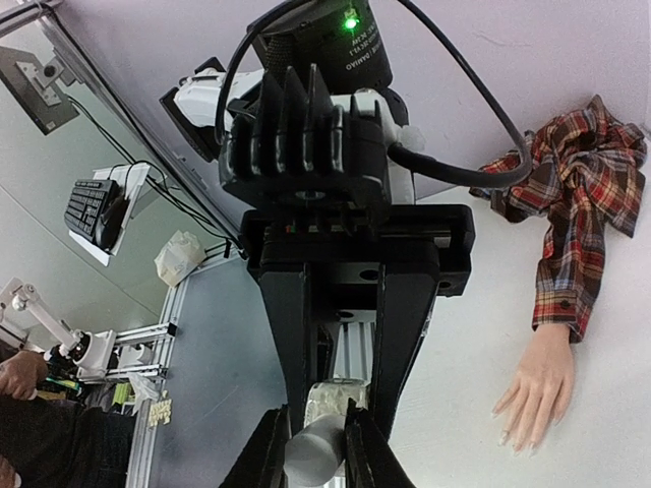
distance from camera to the spot at pixel (471, 459) (mm)?
=> 383 mm
The spot at pixel (62, 147) nearer to the lens than the spot at pixel (296, 181)?
=> No
Give me the range from the camera to the spot at pixel (43, 407). In mm, please.
=> 712 mm
Which is closest to the camera between the spot at pixel (160, 329) and the spot at pixel (297, 283)?
=> The spot at pixel (297, 283)
Between the spot at pixel (43, 407) and the spot at pixel (296, 181), what's the distance (mm)?
=> 1120 mm
Is the separation between the spot at pixel (194, 425) and the camera under 300 mm?
=> No
